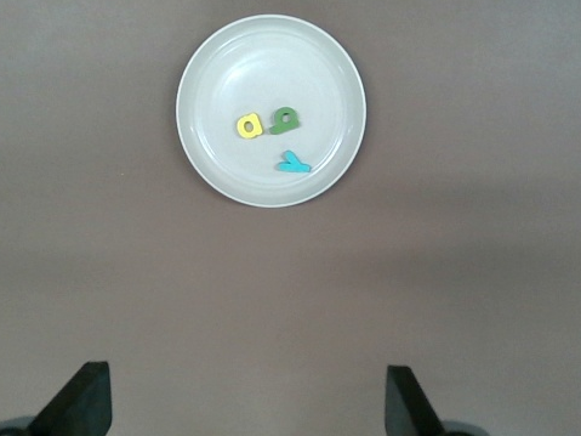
Input: What's the camera depth reading for the spot at pixel <460, 106>? No need to be exact.
Output: about 51 centimetres
Input: How far is the spot at pixel <26, 151> from where the picture was taken? No need to be exact.
Output: about 51 centimetres
Input: How far back from the lens is the spot at pixel <365, 165>? No need to be exact.
Output: about 53 centimetres
Input: Distance of the spot at pixel <113, 279> from the lens? No need to be exact.
Output: about 56 centimetres
